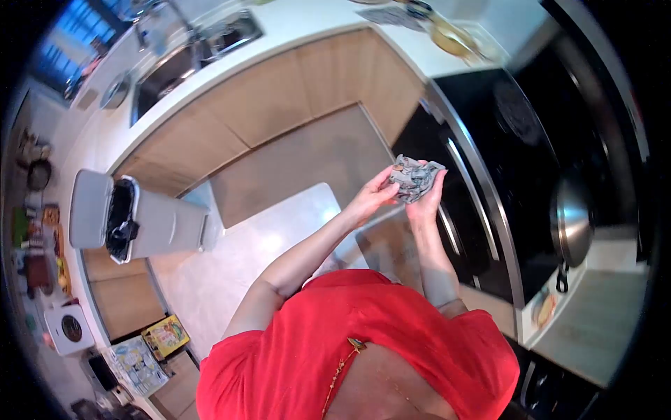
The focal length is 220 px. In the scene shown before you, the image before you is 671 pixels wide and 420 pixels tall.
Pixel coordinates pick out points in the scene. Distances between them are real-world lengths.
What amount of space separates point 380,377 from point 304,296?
0.159 meters

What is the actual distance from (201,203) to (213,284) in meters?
0.590

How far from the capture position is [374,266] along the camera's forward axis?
4.156 feet

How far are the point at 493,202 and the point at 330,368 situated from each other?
64.3 cm

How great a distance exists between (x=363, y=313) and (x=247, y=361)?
15.0cm

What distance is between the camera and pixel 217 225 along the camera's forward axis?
1344mm

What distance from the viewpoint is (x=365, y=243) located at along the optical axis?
1269mm

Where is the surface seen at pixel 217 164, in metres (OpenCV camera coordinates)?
(-0.701, -0.298, 1.210)

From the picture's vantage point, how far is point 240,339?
20.9 cm

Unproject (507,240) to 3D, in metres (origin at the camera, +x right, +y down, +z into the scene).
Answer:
(0.565, 0.091, 0.494)

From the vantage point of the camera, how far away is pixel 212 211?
1321 millimetres

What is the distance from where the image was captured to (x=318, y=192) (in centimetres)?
138.0

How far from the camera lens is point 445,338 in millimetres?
186

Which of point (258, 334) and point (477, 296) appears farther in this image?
point (477, 296)

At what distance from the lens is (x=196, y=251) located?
1.336 meters

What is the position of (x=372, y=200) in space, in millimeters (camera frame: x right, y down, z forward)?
(80, -19, 379)

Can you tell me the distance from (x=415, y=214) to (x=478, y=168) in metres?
0.354

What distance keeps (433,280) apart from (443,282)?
22 mm

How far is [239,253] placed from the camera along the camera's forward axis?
1.294m
